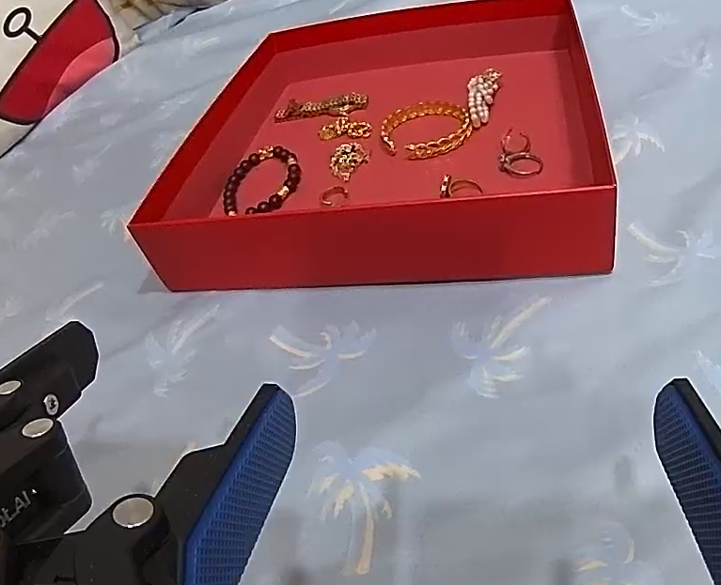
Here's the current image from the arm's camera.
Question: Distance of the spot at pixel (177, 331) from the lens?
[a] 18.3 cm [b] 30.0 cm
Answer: b

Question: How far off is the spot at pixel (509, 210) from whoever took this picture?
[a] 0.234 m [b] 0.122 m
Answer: a

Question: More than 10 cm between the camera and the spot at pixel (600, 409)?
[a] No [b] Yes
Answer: b

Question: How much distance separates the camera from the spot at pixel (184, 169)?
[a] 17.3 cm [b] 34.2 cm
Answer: b

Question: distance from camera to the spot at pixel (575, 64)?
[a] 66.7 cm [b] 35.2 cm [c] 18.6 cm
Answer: b

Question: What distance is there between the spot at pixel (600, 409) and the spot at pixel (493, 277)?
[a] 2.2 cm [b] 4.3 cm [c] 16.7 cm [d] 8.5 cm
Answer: d

